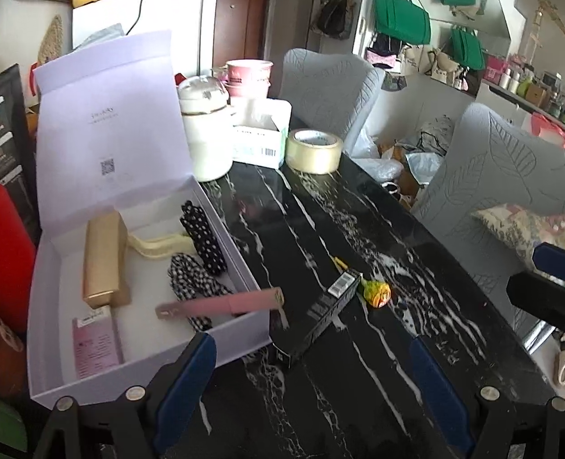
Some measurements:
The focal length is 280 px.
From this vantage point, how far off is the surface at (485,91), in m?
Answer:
1.16
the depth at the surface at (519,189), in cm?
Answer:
37
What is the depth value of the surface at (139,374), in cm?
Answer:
17
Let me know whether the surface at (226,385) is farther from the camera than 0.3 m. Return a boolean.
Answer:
False
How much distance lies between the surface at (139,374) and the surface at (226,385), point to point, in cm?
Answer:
7
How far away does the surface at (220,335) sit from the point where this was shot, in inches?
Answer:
7
